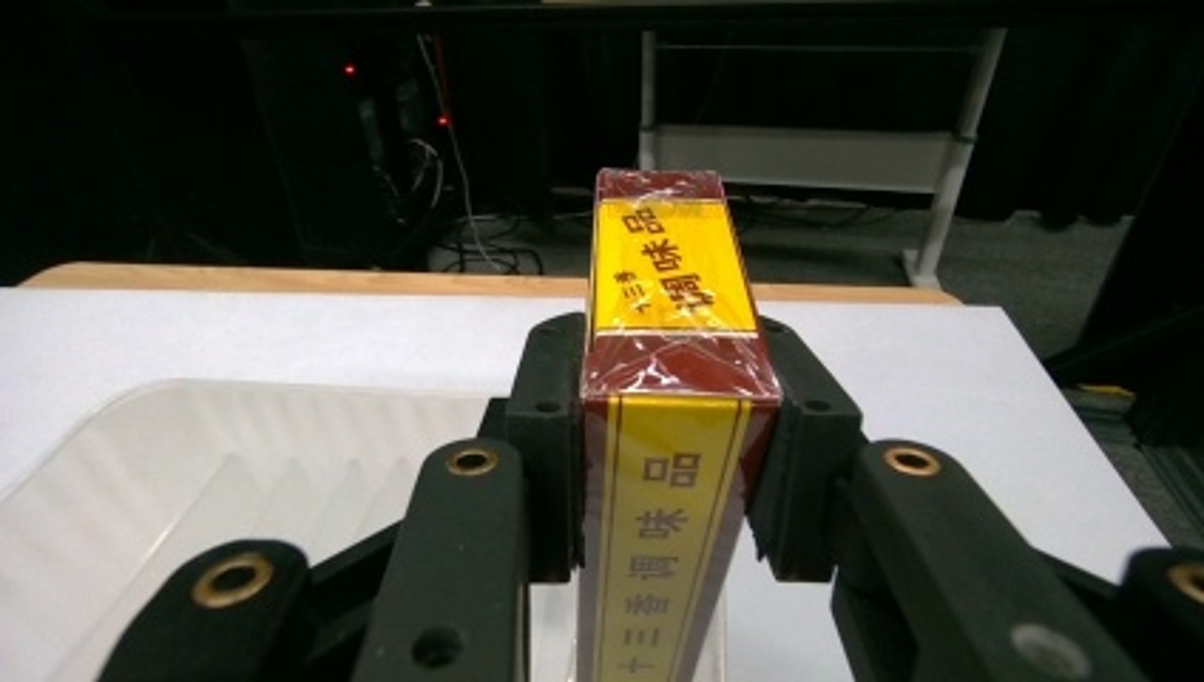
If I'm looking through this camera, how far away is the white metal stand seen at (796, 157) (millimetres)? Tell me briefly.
Estimated at 1633 mm.

